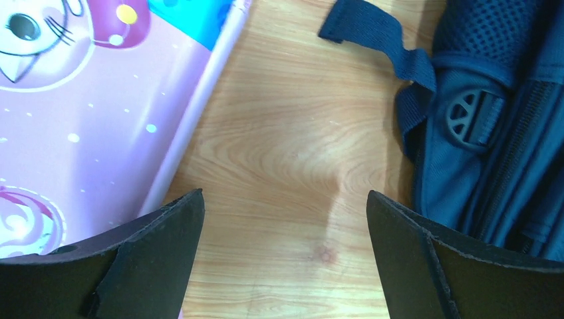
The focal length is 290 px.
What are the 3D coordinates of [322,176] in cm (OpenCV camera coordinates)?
(2.1, 0.8, 16.9)

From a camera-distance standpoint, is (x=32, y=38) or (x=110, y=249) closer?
(x=110, y=249)

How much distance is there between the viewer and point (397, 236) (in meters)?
0.11

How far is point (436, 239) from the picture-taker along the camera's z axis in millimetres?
85

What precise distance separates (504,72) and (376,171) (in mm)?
82

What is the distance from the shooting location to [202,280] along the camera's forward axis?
0.519 ft

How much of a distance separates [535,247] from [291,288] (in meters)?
0.13

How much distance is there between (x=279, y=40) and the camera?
154 mm

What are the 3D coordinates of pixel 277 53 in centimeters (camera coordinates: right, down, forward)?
(-0.5, -5.9, 15.5)

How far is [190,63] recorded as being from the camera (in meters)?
0.11

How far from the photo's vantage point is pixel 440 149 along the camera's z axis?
0.507 feet

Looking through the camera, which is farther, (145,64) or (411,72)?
(411,72)

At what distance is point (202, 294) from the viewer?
6.26 inches

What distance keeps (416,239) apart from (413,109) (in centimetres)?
9.2

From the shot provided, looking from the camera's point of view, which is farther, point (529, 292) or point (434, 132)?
point (434, 132)

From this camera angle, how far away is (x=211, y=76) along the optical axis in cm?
11.4

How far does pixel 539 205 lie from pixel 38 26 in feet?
0.72
